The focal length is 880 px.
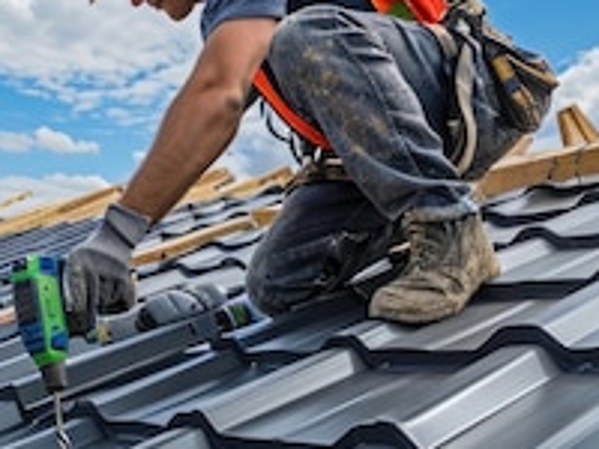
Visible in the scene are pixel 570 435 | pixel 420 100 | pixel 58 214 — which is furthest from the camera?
pixel 58 214

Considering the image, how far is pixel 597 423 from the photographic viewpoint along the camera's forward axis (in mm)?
1549

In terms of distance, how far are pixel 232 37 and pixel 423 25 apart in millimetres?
814

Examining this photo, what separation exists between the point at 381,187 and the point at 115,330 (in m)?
1.16

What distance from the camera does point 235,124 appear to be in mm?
2082

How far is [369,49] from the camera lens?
7.92 ft

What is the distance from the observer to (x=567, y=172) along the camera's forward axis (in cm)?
392

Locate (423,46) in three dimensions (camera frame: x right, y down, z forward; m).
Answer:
(0.34, -0.52, 2.71)

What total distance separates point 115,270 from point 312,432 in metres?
0.66

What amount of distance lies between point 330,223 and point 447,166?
1.60 feet

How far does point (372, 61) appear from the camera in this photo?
2.41m

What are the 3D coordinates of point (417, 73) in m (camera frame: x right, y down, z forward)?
(0.32, -0.44, 2.67)

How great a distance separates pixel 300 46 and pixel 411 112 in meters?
0.34

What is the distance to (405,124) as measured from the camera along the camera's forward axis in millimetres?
2441

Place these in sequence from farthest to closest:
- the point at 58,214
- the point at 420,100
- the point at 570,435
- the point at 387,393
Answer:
1. the point at 58,214
2. the point at 420,100
3. the point at 387,393
4. the point at 570,435

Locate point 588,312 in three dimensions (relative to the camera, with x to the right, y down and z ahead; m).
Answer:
(0.60, 0.19, 2.06)

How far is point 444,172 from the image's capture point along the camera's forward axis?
2497 mm

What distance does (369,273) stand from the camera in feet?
10.0

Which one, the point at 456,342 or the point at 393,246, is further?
the point at 393,246

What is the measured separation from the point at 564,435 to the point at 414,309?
83cm

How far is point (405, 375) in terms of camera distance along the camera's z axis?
6.62 feet

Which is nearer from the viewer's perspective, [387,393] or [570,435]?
[570,435]

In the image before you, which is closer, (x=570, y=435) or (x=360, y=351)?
(x=570, y=435)
